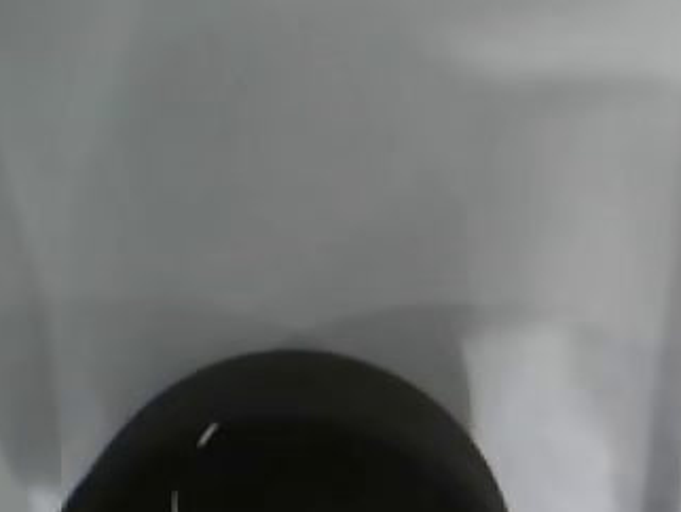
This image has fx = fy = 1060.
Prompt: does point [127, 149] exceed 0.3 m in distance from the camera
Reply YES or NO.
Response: NO.

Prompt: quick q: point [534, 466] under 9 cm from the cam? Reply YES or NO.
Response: NO.

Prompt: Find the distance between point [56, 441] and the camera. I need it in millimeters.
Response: Roughly 142 mm.

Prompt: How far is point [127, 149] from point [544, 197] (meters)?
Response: About 0.050 m apart.

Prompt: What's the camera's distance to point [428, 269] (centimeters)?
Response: The camera is 13.1 cm from point [428, 269].

